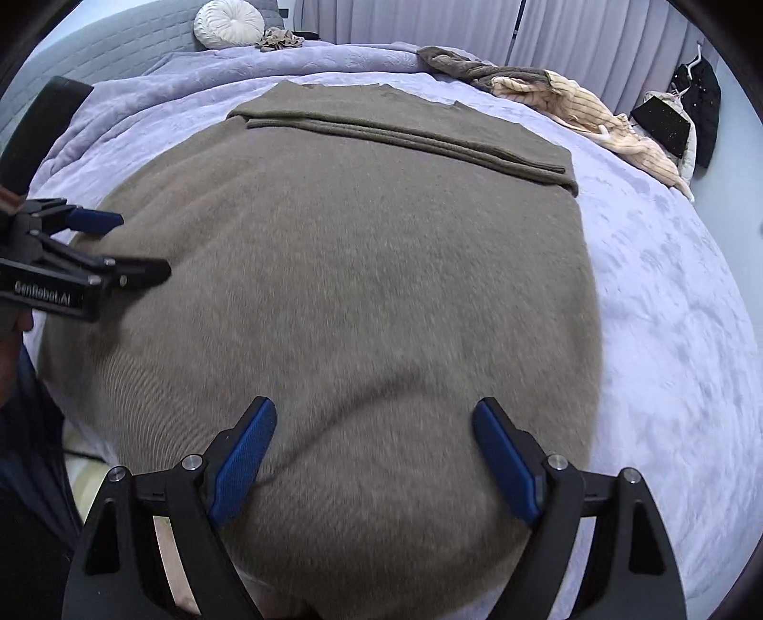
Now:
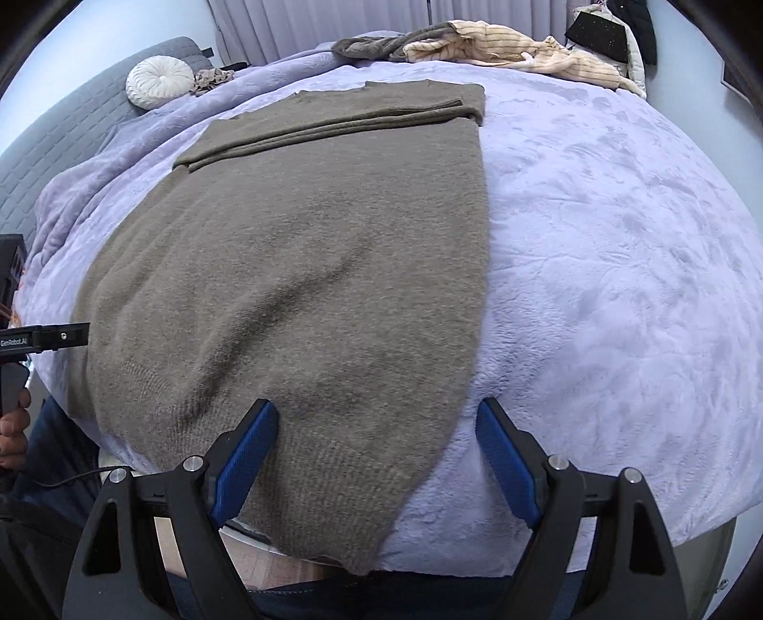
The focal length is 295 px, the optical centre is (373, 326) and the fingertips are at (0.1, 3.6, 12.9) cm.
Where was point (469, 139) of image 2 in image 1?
[576, 220]
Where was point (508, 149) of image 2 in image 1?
[601, 242]
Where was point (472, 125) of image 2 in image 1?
[574, 201]
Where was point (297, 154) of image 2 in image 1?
[393, 159]
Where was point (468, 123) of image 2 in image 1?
[570, 198]
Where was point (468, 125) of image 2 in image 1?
[572, 202]
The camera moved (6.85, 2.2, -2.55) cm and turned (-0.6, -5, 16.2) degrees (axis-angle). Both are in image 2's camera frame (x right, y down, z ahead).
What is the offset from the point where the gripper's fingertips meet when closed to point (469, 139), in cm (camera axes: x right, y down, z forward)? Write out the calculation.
Same point in image 1: (576, 220)
Lens distortion: too large to triangulate
Depth: about 19.5 cm
Right of the camera: about 7.8 cm
Down from the camera: about -15.3 cm
Offset = (right, down, depth) - fingertips = (7.8, -15.3, 19.5) - (0.1, 3.6, 12.9) = (7.7, -18.9, 6.6) cm
Is that point where the fingertips would close? no
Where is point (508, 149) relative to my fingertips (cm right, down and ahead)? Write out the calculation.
Same point in image 1: (601, 242)
Lens distortion: too large to triangulate
Depth: about 19.5 cm
Right of the camera: about 11.3 cm
Down from the camera: about -14.9 cm
Offset = (right, down, depth) - fingertips = (11.3, -14.9, 19.5) - (0.1, 3.6, 12.9) = (11.2, -18.5, 6.6) cm
Is that point where the fingertips would close? no
